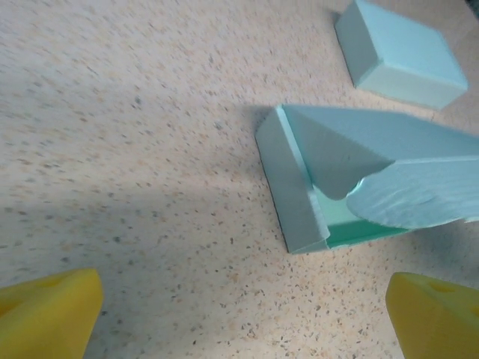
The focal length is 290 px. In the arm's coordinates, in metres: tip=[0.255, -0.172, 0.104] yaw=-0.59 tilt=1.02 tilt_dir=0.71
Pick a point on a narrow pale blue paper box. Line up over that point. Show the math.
Narrow pale blue paper box: at (400, 59)
Where the gripper would land: (178, 307)
Gap right in the image ≈ 0.207 m
Gap up in the image ≈ 0.255 m
Image right, in the arm's axes = (cos(yaw), sin(yaw)) = (cos(-0.59), sin(-0.59)) = (0.831, -0.556)
Image up, in the arm's axes = (-sin(yaw), cos(yaw)) = (0.556, 0.831)
Move = gap right · image right + gap up · image up = 0.207 · (0.831, -0.556) + 0.255 · (0.556, 0.831) = (0.314, 0.097) m
New position = tip + move = (0.255, -0.172) + (0.314, 0.097) = (0.569, -0.075) m
Length of the move = √(0.314² + 0.097²) = 0.329 m
Already lined up (within 0.02 m)? 0.329 ≥ 0.02, so no
